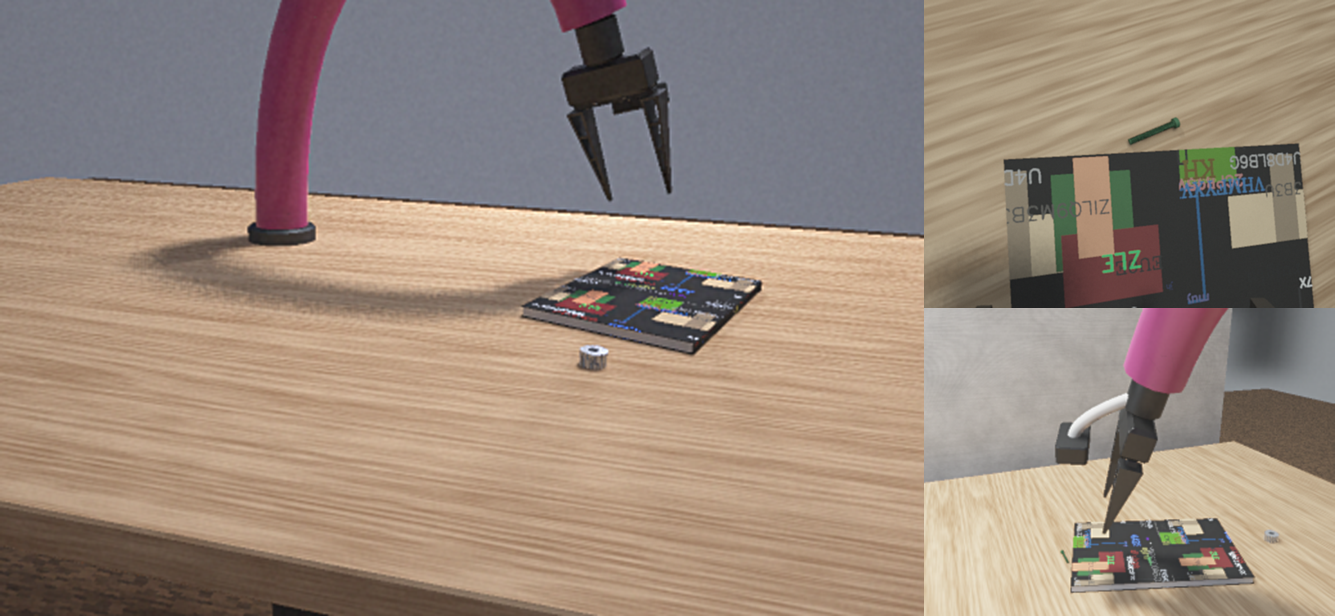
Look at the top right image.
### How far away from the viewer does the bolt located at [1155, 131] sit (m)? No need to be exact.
0.19 m.

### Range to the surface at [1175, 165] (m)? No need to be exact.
0.19 m.

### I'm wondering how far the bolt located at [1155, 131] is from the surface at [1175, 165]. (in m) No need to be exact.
0.02 m.

